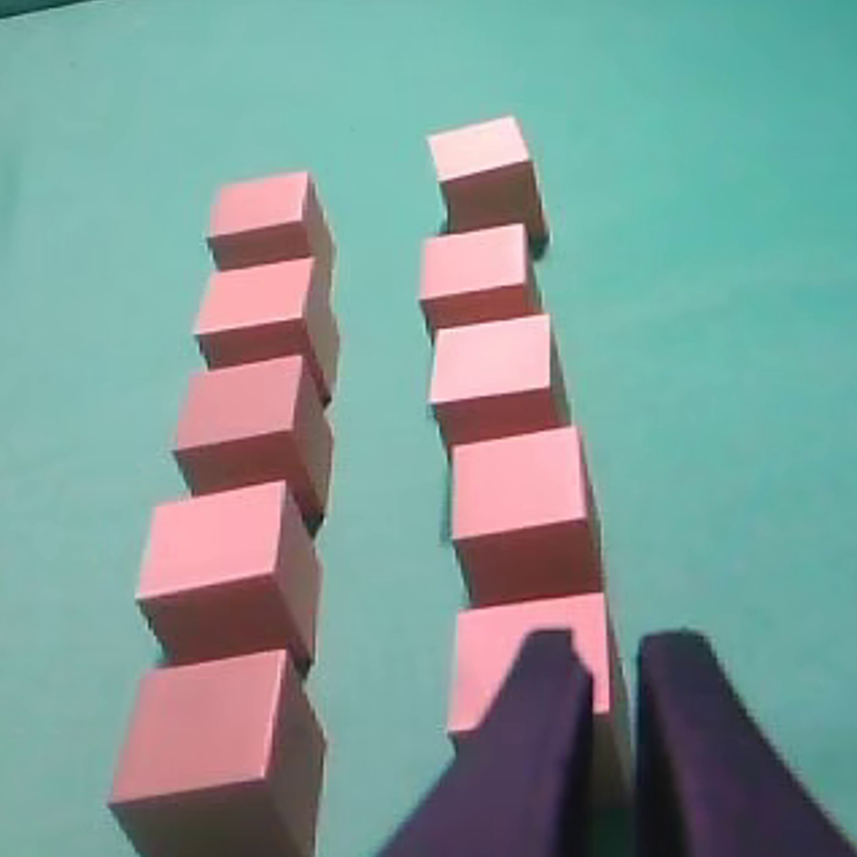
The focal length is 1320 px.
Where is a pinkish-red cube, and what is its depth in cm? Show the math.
Position in the image: (521, 486)
Edge pixels: (454, 529), (595, 506)
Size in the image = sqrt((595 - 454)^2 + (529 - 506)^2) = 143 px
Actual size: about 3.0 cm
Distance from the camera = focal length * actual size / size in the image = 1320 * 3.0 / 143 = 27.7 cm
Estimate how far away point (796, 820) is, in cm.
8.5
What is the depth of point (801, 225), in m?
0.396
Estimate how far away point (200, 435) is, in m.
0.321
